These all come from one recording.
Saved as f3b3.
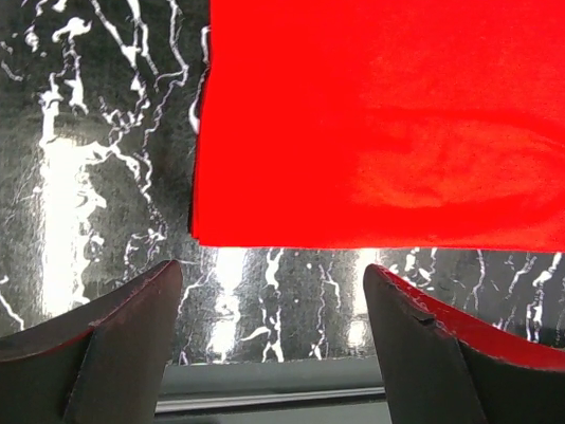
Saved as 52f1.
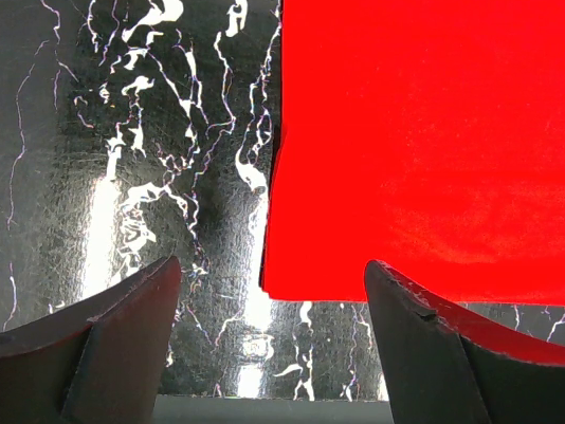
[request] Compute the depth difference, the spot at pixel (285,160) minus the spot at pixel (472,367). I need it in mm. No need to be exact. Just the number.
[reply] 245
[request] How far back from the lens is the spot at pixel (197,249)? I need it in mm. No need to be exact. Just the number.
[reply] 309
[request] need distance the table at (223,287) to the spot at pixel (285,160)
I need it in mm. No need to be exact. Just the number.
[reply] 108
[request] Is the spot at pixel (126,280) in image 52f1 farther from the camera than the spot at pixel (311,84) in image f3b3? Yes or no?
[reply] No.
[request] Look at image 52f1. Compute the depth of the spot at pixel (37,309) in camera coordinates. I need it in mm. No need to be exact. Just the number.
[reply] 286
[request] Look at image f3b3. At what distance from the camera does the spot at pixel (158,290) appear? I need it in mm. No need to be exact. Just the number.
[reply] 118
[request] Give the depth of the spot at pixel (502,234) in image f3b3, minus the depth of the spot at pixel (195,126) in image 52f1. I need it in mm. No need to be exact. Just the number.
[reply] 74
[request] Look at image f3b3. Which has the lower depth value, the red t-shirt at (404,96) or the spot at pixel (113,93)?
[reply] spot at pixel (113,93)
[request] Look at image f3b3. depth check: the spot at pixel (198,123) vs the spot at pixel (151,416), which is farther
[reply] spot at pixel (198,123)
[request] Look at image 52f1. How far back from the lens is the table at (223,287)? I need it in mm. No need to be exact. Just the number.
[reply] 315
